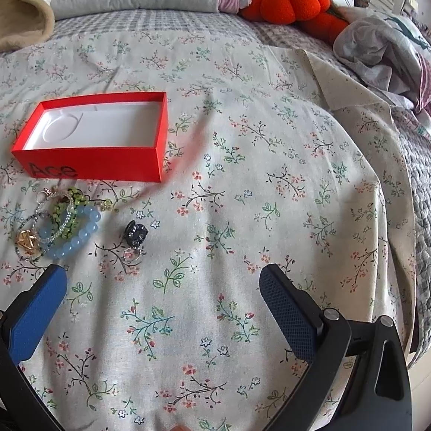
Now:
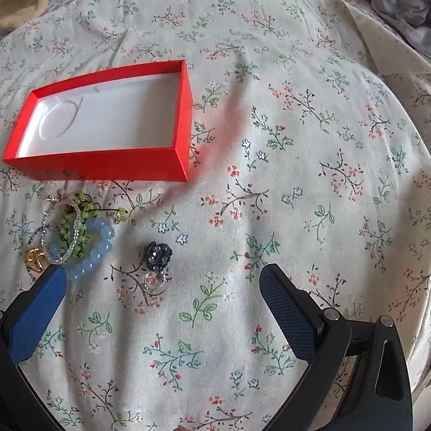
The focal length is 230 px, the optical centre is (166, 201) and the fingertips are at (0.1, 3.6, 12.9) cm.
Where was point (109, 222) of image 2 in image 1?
[96, 209]
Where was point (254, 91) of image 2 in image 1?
[217, 121]
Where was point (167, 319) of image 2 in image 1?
[142, 285]
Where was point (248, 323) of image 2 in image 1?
[212, 292]
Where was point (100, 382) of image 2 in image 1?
[77, 352]
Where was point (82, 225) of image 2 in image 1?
[74, 209]
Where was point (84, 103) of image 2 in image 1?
[83, 118]
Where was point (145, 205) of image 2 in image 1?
[127, 198]
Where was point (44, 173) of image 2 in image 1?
[44, 168]
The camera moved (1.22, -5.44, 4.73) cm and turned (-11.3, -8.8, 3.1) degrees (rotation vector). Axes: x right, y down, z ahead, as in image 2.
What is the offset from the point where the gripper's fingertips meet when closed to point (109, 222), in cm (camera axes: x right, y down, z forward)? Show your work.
Same point in image 1: (96, 209)
Lens distortion: small
Corrected for the turn = (96, 209) rotated by (11.3, 8.8, -3.1) degrees = (132, 167)
Parallax in y = 167 - 222 = -55 px
Pixels from centre = 167 - 201 = -34 px
Depth = (focal length * move down - pixels from centre * move ahead) / parallax = (230 * (-5.44) - (-34) * 4.73) / (-55) = (-1251.2 - (-160.82)) / (-55) = -1090.38 / (-55) = 19.8 cm
Right of the camera = (x - centre x) * depth / focal length = (109 - 166) * 19.8 / 230 = -4.9 cm
Down from the camera = (y - centre y) * depth / focal length = (222 - 201) * 19.8 / 230 = 1.8 cm
Offset = (right, down, depth) - fingertips = (-4.9, 1.8, 19.8) - (0.1, 3.6, 12.9) = (-5.0, -1.8, 6.9) cm
Between the fingers? no
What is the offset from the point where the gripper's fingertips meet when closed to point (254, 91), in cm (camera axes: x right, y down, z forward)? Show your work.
Same point in image 1: (217, 121)
Lens distortion: too large to triangulate
Depth ≈ 21.1 cm
Right of the camera ≈ 9.4 cm
Down from the camera ≈ -11.6 cm
Offset = (right, down, depth) - fingertips = (9.4, -11.6, 21.1) - (0.1, 3.6, 12.9) = (9.3, -15.2, 8.2) cm
Between the fingers? no
